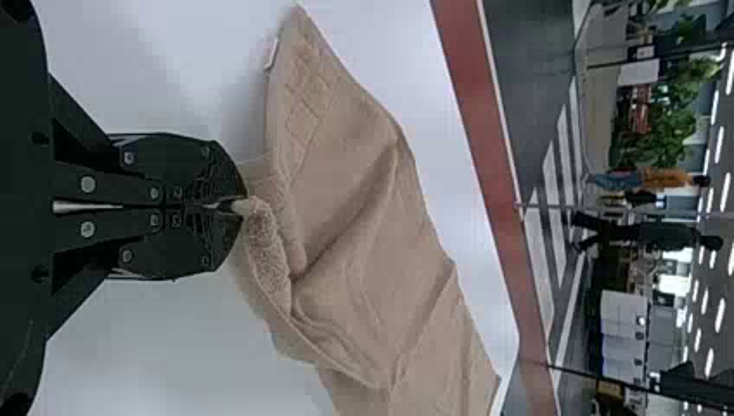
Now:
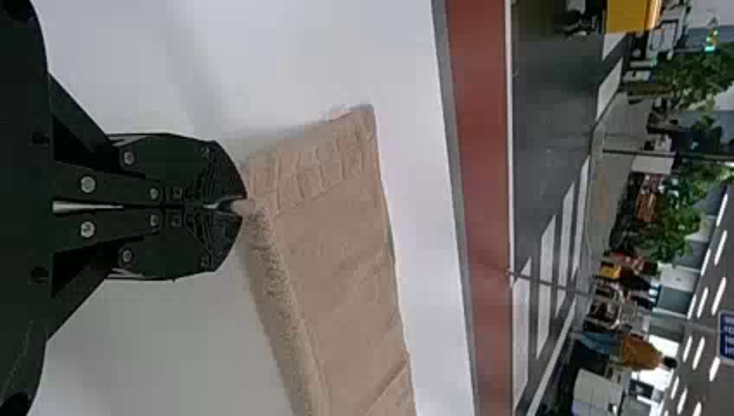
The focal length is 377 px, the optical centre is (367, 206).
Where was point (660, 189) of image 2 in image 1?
[650, 99]
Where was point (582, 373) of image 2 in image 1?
[605, 293]
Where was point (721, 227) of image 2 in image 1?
[716, 125]
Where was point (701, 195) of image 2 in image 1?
[692, 95]
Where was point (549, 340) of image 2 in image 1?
[568, 268]
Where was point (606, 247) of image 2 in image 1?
[607, 166]
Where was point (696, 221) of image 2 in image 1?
[692, 122]
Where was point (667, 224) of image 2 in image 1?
[663, 131]
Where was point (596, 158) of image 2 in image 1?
[582, 76]
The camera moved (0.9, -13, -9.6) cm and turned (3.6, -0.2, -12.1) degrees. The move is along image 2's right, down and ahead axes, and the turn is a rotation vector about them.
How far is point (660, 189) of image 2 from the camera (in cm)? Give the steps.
In image 1: (650, 99)
Lens distortion: small
Corrected for the turn = (650, 99) rotated by (-3.6, 0.2, 12.1) degrees = (663, 185)
Disparity in y = 185 − 189 = -4 px, too small to triangulate
Estimated depth ≈ 986.5 cm
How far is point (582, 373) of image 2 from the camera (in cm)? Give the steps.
In image 1: (605, 293)
Lens distortion: small
Corrected for the turn = (605, 293) rotated by (-3.6, 0.2, 12.1) degrees = (585, 368)
Disparity in y = 368 − 373 = -5 px, too small to triangulate
Estimated depth ≈ 735.2 cm
